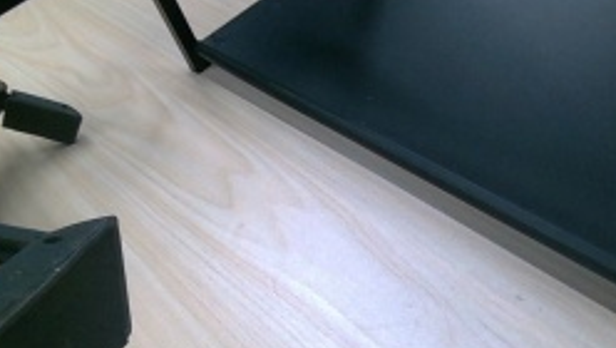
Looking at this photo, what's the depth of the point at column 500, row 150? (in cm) 21.8 cm
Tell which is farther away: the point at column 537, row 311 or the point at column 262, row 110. The point at column 262, row 110
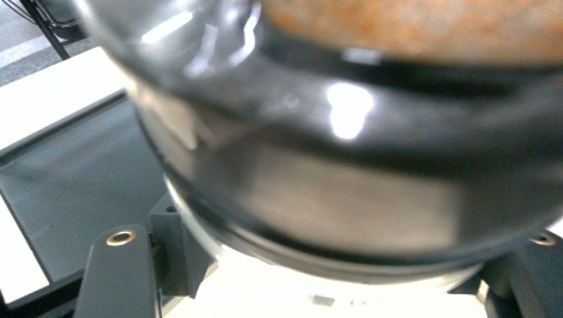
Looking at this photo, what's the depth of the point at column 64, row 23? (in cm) 122.7 cm
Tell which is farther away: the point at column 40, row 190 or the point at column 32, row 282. The point at column 40, row 190
